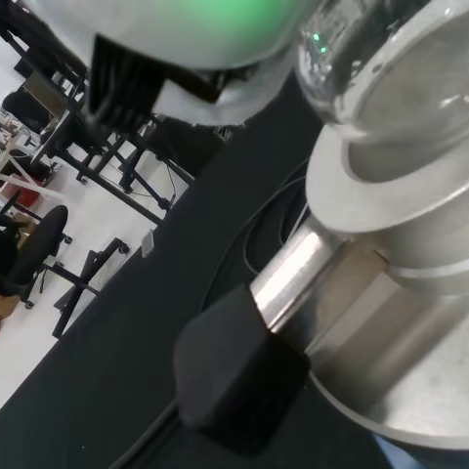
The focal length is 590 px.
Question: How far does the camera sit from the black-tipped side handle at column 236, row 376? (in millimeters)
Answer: Approx. 136 mm

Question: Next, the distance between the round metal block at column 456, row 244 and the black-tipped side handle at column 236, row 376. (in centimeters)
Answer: Approx. 5.6 cm

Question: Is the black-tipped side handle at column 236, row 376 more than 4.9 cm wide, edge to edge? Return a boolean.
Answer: False

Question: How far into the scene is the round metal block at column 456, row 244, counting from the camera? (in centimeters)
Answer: Approx. 11.9 cm

